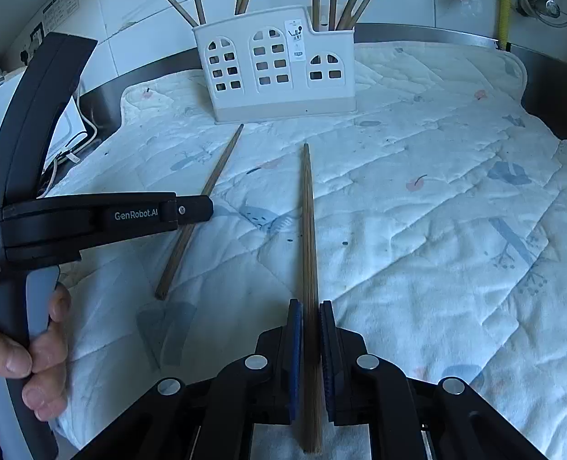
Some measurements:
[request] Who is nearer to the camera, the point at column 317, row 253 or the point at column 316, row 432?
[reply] The point at column 316, row 432
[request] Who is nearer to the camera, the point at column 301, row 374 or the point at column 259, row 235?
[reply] The point at column 301, row 374
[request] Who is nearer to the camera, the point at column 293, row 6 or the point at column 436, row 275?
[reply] The point at column 436, row 275
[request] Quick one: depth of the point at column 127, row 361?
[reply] 122 millimeters
